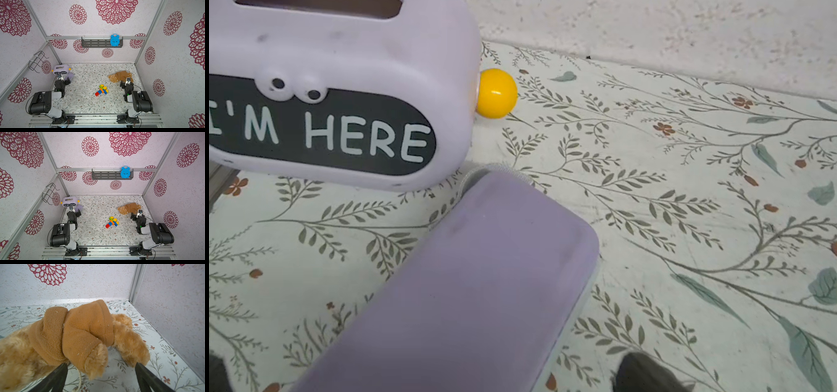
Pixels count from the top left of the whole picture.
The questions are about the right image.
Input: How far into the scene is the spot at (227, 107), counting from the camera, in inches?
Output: I'd say 7.7 inches.
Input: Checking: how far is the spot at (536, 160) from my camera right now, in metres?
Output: The spot at (536, 160) sits about 0.301 metres away.
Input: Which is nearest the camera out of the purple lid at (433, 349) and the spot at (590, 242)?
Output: The purple lid at (433, 349), by the look of it.
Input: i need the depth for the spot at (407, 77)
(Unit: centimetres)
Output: I'd estimate 19.6 centimetres.
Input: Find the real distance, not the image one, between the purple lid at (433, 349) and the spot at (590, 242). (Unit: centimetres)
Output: Somewhere around 9.1 centimetres.
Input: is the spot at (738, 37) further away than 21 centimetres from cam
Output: yes
